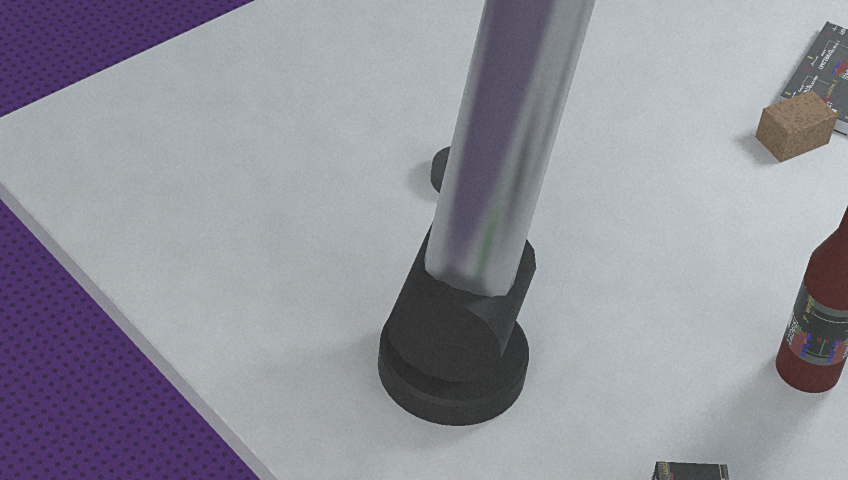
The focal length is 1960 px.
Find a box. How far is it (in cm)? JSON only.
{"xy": [796, 126], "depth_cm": 196.5}
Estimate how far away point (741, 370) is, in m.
1.795
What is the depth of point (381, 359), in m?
1.730
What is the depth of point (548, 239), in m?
1.886
